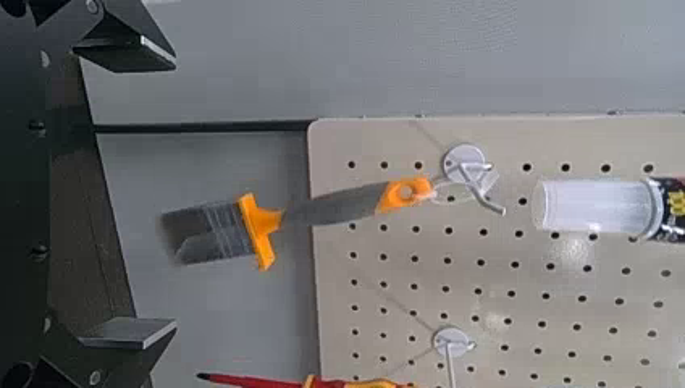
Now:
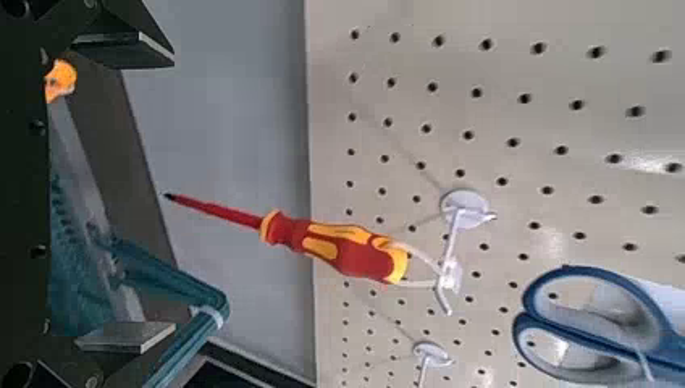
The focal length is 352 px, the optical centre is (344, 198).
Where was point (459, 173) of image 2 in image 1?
[443, 315]
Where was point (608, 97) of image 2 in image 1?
[532, 259]
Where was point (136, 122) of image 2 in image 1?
[132, 291]
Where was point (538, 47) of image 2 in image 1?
[483, 231]
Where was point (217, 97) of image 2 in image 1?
[223, 267]
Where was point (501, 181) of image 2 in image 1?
[475, 318]
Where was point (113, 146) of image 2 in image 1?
[110, 320]
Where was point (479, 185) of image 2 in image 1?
[459, 322]
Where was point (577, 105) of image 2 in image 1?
[515, 264]
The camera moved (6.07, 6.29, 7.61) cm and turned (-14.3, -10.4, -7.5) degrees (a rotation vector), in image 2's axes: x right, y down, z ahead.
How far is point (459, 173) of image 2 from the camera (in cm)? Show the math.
Same point in image 1: (443, 315)
Lens distortion: small
Without the rotation = (443, 315) rotated by (14.3, 10.4, 7.5) degrees = (498, 244)
Parallax in y = 244 − 173 = 71 px
Pixels from centre = 244 − 198 = 46 px
Depth = (focal length × move down − pixels from centre × move ahead) ÷ parallax = (352 × 6.29 − 46 × 7.61) ÷ 71 = (2214.08 − 350.06) ÷ 71 = 1864.02 ÷ 71 = 26.3 cm
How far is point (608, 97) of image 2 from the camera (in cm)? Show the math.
Same point in image 1: (532, 259)
Lens distortion: small
Without the rotation = (532, 259) rotated by (14.3, 10.4, 7.5) degrees = (613, 203)
Parallax in y = 203 − 97 = 106 px
Pixels from centre = 203 − 198 = 5 px
Depth = (focal length × move down − pixels from centre × move ahead) ÷ parallax = (352 × 6.29 − 5 × 7.61) ÷ 106 = (2214.08 − 38.05) ÷ 106 = 2176.03 ÷ 106 = 20.5 cm
